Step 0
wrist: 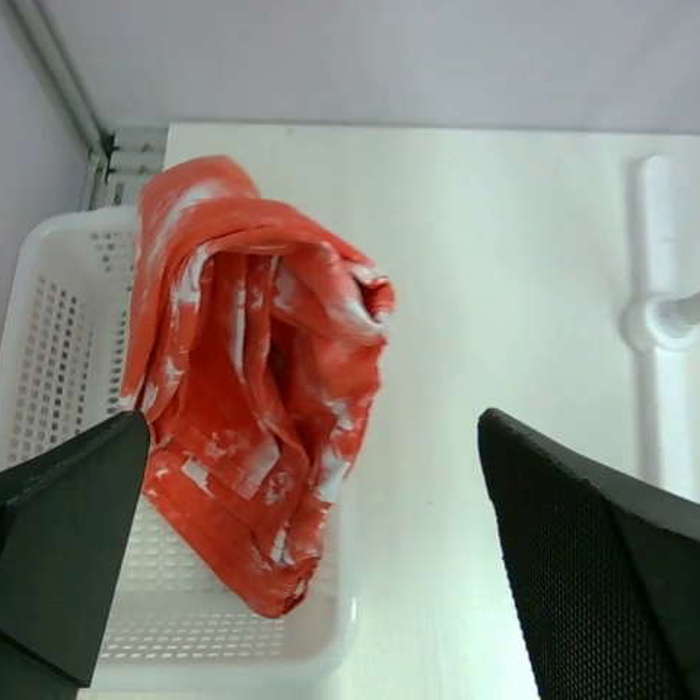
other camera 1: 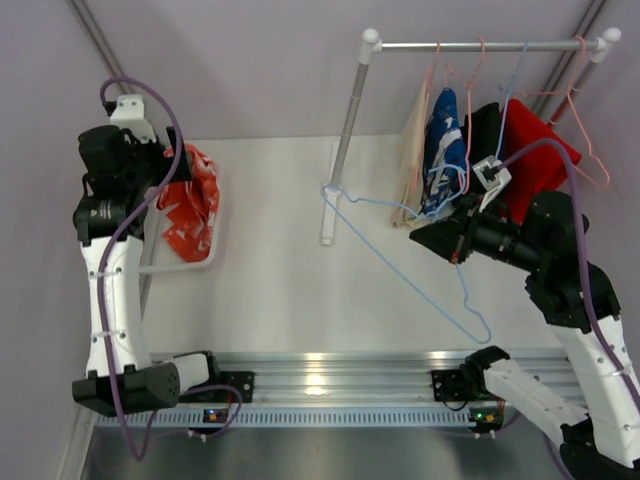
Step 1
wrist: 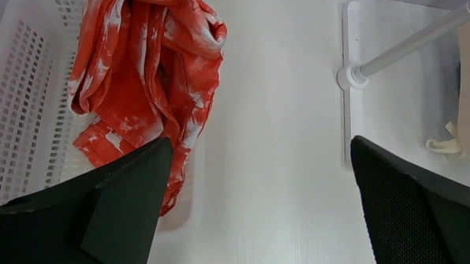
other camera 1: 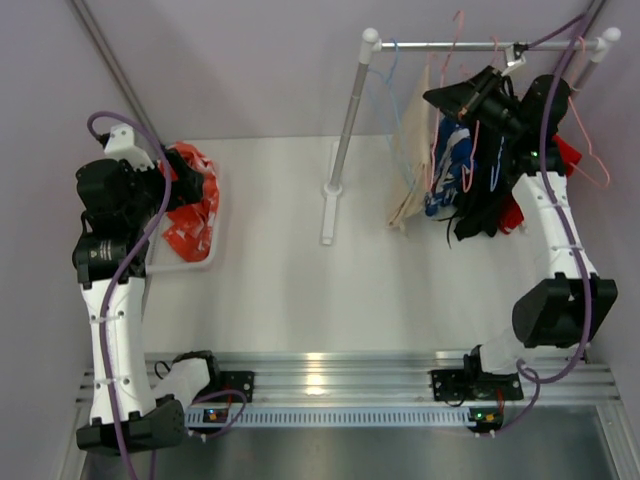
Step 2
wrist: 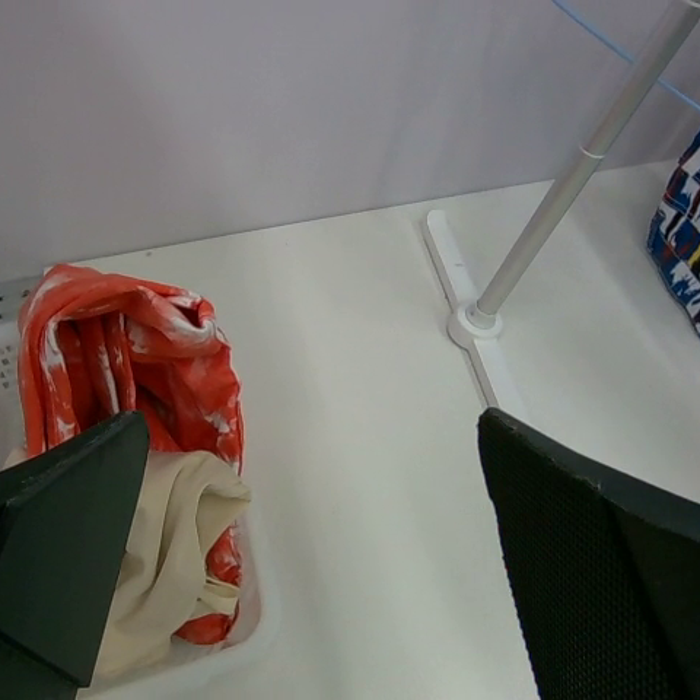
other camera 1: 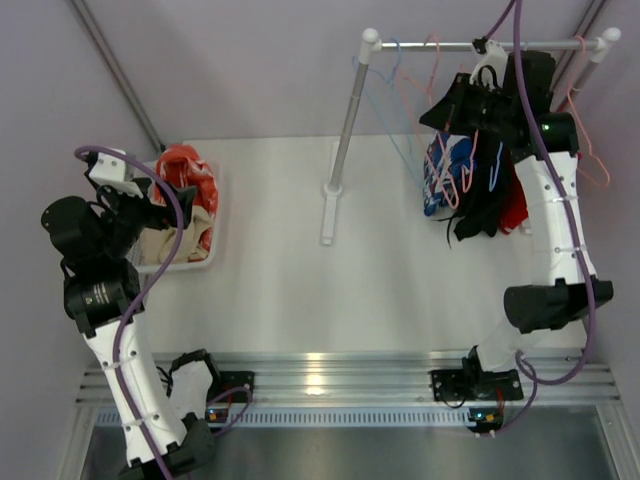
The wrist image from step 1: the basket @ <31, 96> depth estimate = 43.8 cm
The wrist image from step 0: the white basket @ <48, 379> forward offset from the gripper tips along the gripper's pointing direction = 20.1 cm
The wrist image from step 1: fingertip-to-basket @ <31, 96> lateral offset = left by 32.6 cm
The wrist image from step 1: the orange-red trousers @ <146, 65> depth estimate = 37.2 cm
